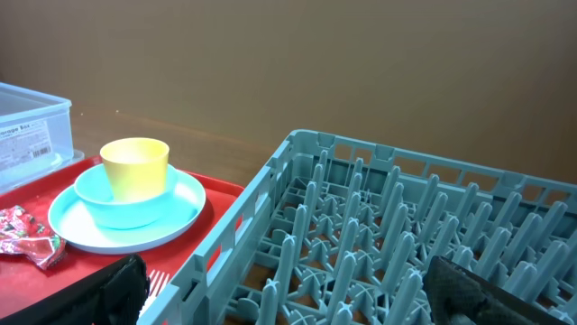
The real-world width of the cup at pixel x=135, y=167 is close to sixty-eight millimetres.
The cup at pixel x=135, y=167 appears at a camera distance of three hundred thirty-four millimetres.
